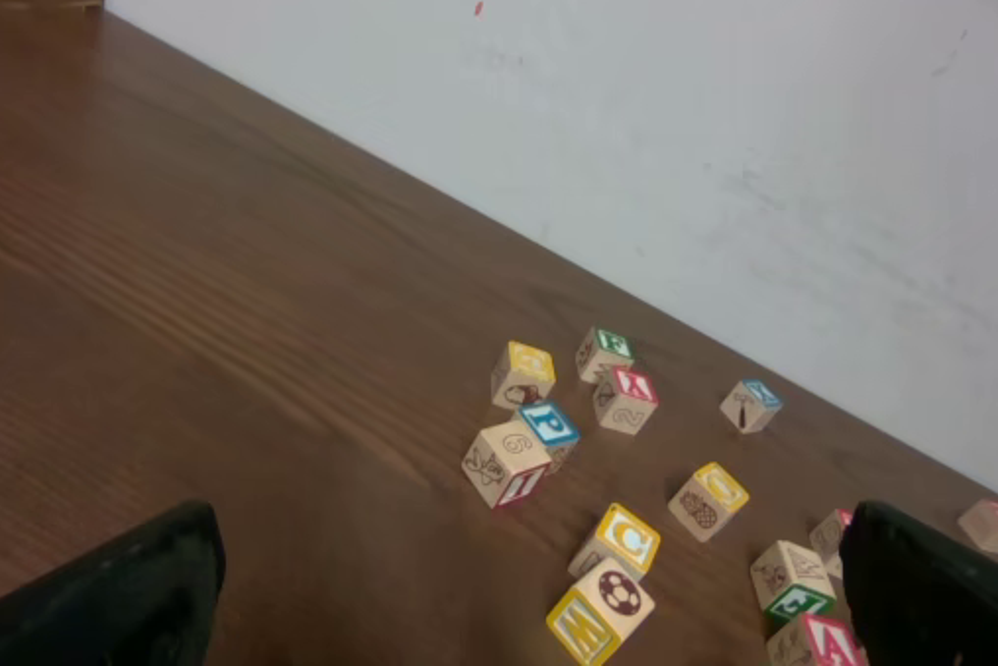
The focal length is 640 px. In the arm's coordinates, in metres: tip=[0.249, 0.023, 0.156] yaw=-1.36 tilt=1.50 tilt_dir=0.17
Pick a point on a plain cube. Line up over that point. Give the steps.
Plain cube: pixel (507, 458)
Where the gripper would land: below the picture
Offset right in the picture ≈ 0.057 m
Offset up in the picture ≈ 0.172 m
Picture right, in the arm's axes = (cos(yaw), sin(yaw)) = (cos(-1.36), sin(-1.36)) = (0.209, -0.978)
Picture up, in the arm's axes = (-sin(yaw), cos(yaw)) = (0.978, 0.209)
Move = offset right × picture right + offset up × picture up = 0.057 × (0.209, -0.978) + 0.172 × (0.978, 0.209) = (0.180, -0.020) m
New position = tip + move = (0.249, 0.023) + (0.180, -0.020) = (0.429, 0.003) m
Length of the move = √(0.180² + (-0.020)²) = 0.181 m
Lined up before moving (within 0.02 m)? 0.181 ≥ 0.02, so no
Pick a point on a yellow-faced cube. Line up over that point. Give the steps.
Yellow-faced cube: pixel (525, 378)
Where the gripper would land: below the picture
Offset right in the picture ≈ 0.067 m
Offset up in the picture ≈ 0.248 m
Picture right, in the arm's axes = (cos(yaw), sin(yaw)) = (cos(-1.36), sin(-1.36)) = (0.209, -0.978)
Picture up, in the arm's axes = (-sin(yaw), cos(yaw)) = (0.978, 0.209)
Move = offset right × picture right + offset up × picture up = 0.067 × (0.209, -0.978) + 0.248 × (0.978, 0.209) = (0.257, -0.014) m
New position = tip + move = (0.249, 0.023) + (0.257, -0.014) = (0.506, 0.009) m
Length of the move = √(0.257² + (-0.014)²) = 0.257 m
Lined up before moving (within 0.02 m)? 0.257 ≥ 0.02, so no
